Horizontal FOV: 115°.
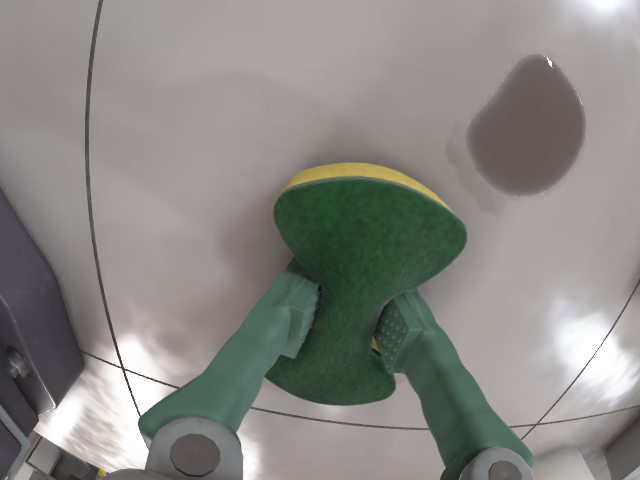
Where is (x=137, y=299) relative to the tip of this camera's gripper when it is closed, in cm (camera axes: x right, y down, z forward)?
(-11.3, 1.5, 2.1)

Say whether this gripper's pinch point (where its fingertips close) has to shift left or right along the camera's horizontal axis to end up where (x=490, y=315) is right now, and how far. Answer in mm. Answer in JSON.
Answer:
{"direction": "right", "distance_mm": 77}

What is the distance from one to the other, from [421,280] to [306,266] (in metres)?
0.039

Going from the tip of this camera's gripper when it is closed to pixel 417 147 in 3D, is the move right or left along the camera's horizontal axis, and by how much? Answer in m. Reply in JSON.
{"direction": "right", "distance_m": 0.025}

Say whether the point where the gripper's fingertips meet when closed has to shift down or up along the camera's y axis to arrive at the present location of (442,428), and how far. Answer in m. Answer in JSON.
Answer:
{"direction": "down", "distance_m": 0.034}

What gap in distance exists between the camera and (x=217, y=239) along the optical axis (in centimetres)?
13.7

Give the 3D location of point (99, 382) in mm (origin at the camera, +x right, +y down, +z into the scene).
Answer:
(-180, 116, 199)

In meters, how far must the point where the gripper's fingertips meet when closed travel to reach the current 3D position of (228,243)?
0.055

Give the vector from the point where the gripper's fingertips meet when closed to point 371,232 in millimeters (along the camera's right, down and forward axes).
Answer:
(4, -21, -39)

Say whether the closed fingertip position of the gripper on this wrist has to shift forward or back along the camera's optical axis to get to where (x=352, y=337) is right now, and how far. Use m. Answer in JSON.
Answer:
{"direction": "back", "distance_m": 0.023}

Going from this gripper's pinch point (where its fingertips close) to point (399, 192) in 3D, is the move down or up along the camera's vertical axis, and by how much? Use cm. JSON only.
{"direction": "up", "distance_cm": 3.2}

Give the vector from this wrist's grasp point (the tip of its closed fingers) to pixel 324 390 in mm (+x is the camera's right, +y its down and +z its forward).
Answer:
(-10, 46, -9)

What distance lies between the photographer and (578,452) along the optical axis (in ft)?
0.723

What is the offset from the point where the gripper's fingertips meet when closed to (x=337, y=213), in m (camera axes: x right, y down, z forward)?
(-0.007, -0.026, -0.040)

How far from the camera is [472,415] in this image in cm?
6.7

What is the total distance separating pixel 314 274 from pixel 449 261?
0.149ft

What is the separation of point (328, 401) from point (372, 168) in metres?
0.100

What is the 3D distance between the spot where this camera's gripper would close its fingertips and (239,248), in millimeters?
50

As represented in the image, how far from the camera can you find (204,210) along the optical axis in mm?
131

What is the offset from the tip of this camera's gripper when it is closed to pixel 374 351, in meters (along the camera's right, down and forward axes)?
(0.011, 0.028, -0.007)
